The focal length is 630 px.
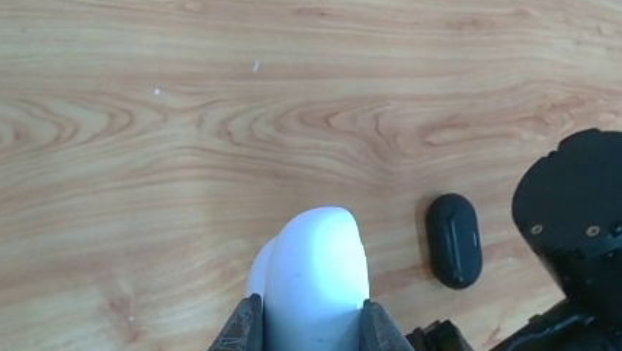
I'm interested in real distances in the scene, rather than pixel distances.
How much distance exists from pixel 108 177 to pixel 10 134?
0.159ft

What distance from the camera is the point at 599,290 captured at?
0.772 ft

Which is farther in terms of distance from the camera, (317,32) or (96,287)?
(317,32)

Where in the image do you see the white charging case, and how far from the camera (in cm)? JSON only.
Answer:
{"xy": [318, 255], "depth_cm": 13.5}

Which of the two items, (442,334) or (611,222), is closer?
(611,222)

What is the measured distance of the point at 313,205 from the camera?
1.275 ft

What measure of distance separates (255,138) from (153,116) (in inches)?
2.42

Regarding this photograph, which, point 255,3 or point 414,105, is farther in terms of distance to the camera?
point 414,105

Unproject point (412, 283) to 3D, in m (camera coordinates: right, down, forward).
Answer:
(0.069, 0.075, 0.427)

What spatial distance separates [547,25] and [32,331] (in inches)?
18.39

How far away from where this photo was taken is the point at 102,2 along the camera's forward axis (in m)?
0.33

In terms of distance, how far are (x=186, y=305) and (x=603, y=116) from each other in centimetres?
43.9

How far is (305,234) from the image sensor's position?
13.9 cm

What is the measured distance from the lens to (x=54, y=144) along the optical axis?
30.8cm

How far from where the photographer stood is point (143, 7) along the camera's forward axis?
1.127 feet

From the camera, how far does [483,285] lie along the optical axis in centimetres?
46.6

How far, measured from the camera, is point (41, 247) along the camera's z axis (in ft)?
0.98

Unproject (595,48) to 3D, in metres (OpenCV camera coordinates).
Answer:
(0.262, -0.116, 0.587)
